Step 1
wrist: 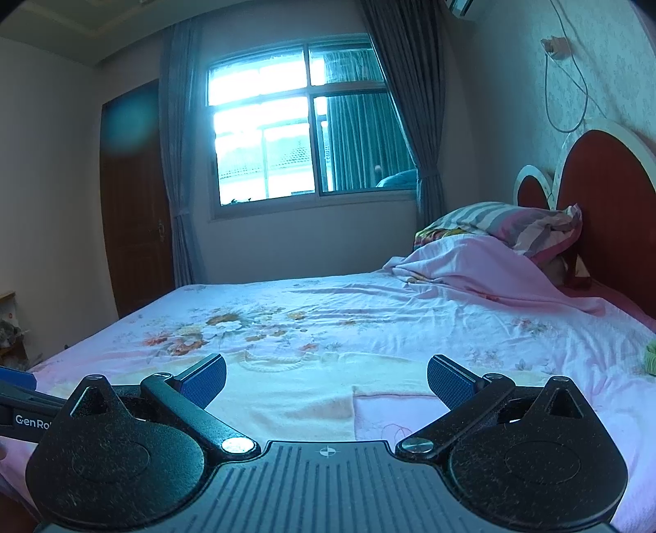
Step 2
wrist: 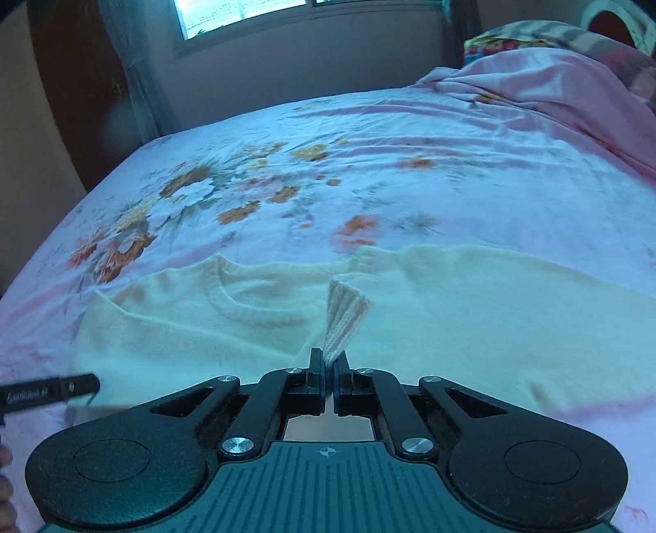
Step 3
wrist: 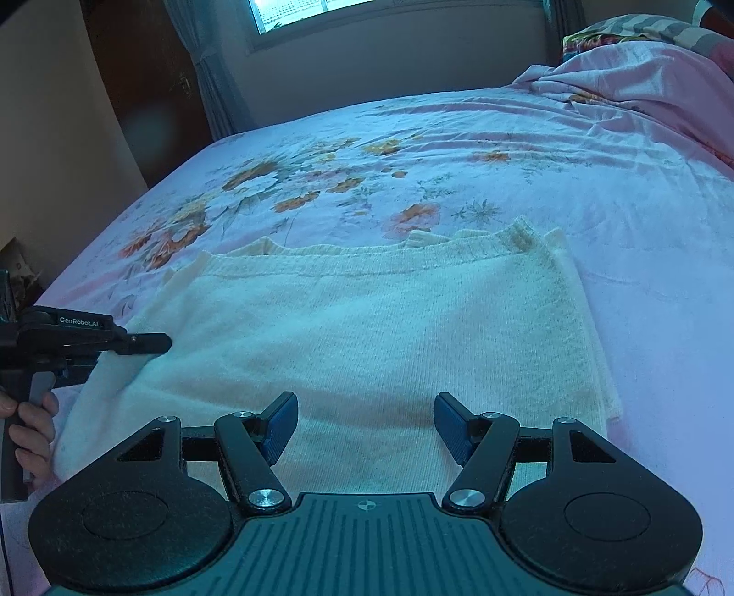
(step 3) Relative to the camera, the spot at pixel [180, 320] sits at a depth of one foot.
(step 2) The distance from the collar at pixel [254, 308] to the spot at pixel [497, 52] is three feet.
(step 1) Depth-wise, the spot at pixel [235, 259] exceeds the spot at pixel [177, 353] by five feet.
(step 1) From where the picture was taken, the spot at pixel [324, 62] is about seven feet away.
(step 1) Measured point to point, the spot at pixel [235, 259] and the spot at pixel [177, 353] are five feet apart.
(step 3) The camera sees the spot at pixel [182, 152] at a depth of six feet.
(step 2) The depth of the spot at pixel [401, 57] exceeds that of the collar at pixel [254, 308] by four feet.
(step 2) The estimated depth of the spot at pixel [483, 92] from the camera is two feet.
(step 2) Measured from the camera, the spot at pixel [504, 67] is two feet away.
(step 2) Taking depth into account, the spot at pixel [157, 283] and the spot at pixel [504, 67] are three feet apart.
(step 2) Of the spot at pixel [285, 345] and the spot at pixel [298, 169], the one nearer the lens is the spot at pixel [285, 345].
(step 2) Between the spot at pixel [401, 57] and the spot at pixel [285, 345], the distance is six feet.
